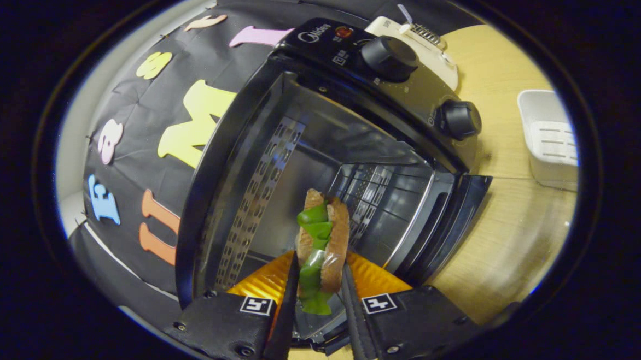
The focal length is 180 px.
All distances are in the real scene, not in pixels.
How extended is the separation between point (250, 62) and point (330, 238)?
733 millimetres

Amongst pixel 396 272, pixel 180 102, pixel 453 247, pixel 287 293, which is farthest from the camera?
pixel 180 102

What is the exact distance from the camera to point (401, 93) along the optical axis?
0.085 m

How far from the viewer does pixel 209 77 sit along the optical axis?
18.81 inches

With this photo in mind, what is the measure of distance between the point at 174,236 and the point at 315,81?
30.30 inches

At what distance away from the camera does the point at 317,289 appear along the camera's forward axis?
4.11 inches

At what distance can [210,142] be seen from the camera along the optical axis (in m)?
0.073

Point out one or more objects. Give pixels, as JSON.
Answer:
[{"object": "black electric oven", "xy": [342, 140]}, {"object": "white tray", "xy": [549, 140]}]

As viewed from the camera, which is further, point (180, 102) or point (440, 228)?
point (180, 102)

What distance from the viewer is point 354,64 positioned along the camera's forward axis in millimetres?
77

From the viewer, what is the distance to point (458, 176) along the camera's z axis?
0.115 meters

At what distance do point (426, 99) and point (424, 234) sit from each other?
11.9 centimetres

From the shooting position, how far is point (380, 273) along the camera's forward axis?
95 millimetres

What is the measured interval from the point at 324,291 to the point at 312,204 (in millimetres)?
79

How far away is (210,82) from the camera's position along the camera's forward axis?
48.2cm

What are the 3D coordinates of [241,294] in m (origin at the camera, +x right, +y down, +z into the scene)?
(-0.040, 0.068, 0.067)

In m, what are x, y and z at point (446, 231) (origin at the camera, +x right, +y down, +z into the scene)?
(0.103, 0.047, 0.110)

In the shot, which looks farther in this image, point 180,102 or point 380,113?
point 180,102
